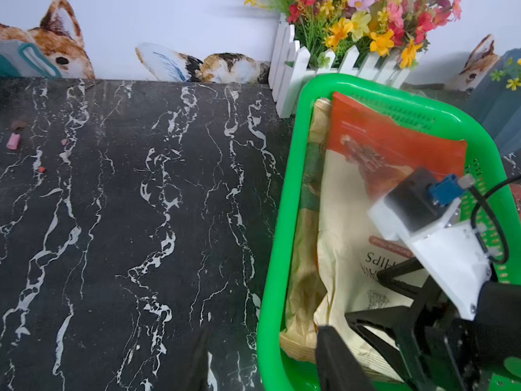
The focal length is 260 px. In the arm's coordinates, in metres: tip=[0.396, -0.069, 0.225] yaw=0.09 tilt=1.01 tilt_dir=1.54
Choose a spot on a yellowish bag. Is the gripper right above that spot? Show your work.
Yellowish bag: at (301, 287)
Going straight down, the gripper lands at: (230, 350)
Gap right in the picture ≈ 0.062 m
Gap up in the picture ≈ 0.049 m
Picture right, in the arm's axes = (cos(yaw), sin(yaw)) = (cos(0.09), sin(0.09)) = (0.996, 0.090)
Picture up, in the arm's axes = (-sin(yaw), cos(yaw)) = (-0.090, 0.996)
Move = gap right × picture right + gap up × picture up = 0.062 × (0.996, 0.090) + 0.049 × (-0.090, 0.996) = (0.057, 0.054) m
Goal = tip + move = (0.396, -0.069) + (0.057, 0.054) = (0.453, -0.015) m
Distance to move = √(0.057² + 0.054²) = 0.079 m
Lined up (within 0.02 m)? 0.079 ≥ 0.02, so no
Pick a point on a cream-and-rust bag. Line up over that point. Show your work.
Cream-and-rust bag: at (342, 214)
Going straight down, the gripper lands at: (230, 350)
Gap right in the picture ≈ 0.106 m
Gap up in the picture ≈ 0.117 m
Picture right, in the arm's axes = (cos(yaw), sin(yaw)) = (cos(0.09), sin(0.09)) = (0.996, 0.090)
Picture up, in the arm's axes = (-sin(yaw), cos(yaw)) = (-0.090, 0.996)
Move = gap right × picture right + gap up × picture up = 0.106 × (0.996, 0.090) + 0.117 × (-0.090, 0.996) = (0.095, 0.126) m
Goal = tip + move = (0.396, -0.069) + (0.095, 0.126) = (0.491, 0.057) m
Distance to move = √(0.095² + 0.126²) = 0.158 m
Lined up to begin with (within 0.02 m)? 0.158 ≥ 0.02, so no
